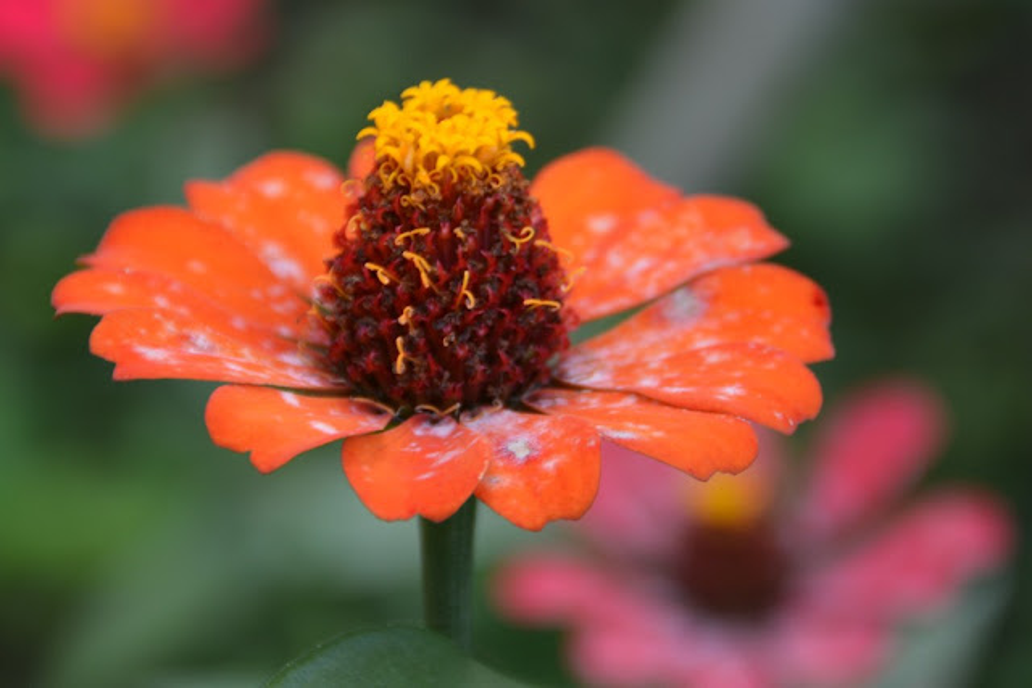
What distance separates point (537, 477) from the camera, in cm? 14.5 centimetres.
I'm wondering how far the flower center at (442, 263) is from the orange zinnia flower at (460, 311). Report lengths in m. 0.004 metres.
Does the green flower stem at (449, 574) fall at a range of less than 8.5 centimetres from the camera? No.
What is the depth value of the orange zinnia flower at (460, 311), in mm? 166 millimetres.
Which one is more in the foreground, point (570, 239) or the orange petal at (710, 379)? The orange petal at (710, 379).
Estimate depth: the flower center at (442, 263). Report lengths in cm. 16.6 centimetres.
